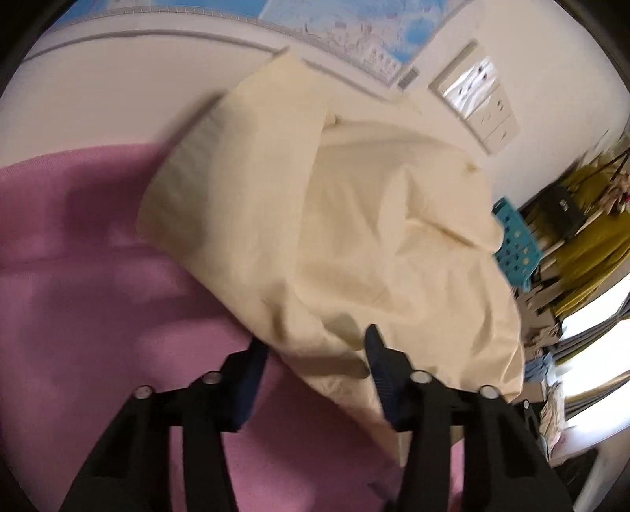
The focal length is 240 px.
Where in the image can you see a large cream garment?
(354, 236)

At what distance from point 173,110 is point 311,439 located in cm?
29.5

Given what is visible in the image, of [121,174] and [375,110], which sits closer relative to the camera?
[121,174]

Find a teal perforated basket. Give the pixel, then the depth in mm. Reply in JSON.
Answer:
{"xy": [515, 247], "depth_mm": 505}

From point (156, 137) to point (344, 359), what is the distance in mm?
239

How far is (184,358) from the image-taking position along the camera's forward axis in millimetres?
139

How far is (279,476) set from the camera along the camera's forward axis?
0.407 ft

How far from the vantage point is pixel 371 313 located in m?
0.155

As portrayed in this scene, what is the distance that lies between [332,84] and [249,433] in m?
0.301

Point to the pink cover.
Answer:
[98, 296]

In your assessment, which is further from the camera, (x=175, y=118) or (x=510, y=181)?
(x=510, y=181)

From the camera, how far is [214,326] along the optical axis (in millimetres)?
161

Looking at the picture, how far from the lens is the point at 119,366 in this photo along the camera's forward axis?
111 millimetres

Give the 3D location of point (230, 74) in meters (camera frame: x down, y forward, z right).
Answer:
(-0.165, 0.146, -0.070)

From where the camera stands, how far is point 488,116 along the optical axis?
0.815ft

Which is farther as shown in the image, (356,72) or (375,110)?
(375,110)

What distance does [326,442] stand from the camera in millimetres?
153

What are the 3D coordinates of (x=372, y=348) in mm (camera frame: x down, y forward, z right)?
(34, 99, 25)

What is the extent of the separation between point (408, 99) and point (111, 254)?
13.08 inches

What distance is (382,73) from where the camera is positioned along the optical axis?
0.178 meters
